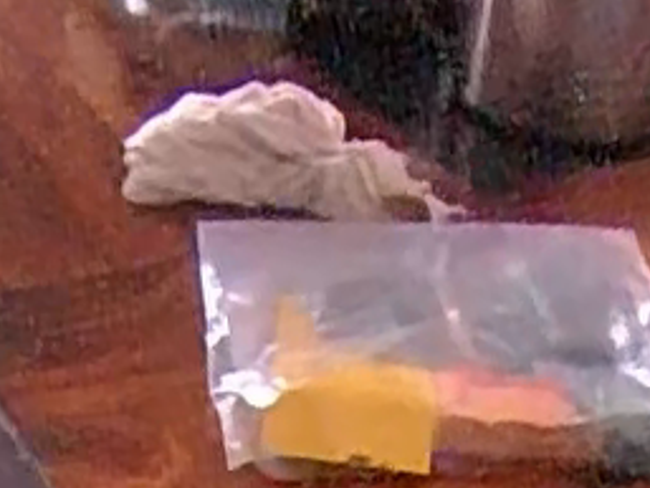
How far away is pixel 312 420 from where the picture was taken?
465 millimetres

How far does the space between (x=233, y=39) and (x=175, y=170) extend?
0.303m

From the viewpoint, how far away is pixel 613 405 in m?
0.474

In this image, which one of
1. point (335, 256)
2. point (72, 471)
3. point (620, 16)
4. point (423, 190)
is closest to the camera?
point (72, 471)

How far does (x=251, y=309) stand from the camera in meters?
0.540

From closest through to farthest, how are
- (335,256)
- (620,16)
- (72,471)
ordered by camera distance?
(72,471), (335,256), (620,16)

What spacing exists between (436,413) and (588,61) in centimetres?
34.6

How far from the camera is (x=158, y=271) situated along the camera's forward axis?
61.8cm

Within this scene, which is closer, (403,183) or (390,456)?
(390,456)

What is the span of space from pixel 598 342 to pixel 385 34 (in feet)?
1.382

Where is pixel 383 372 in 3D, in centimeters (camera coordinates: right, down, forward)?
(1.9, 4.3, 49.2)

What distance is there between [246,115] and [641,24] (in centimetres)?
24.0

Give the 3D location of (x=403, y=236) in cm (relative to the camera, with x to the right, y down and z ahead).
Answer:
(3.1, -0.3, 59.1)

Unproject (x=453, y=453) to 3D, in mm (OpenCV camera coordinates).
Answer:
(41, 66, 467)

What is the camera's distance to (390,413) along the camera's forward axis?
0.471 metres

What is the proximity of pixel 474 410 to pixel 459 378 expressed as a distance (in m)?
0.018

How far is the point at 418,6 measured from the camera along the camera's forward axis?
0.885m

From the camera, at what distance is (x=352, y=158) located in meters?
0.627

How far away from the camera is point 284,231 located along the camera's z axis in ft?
1.948

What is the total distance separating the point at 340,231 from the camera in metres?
0.587

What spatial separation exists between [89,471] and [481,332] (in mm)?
145

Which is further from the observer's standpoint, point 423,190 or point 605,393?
point 423,190

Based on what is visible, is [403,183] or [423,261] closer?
[423,261]
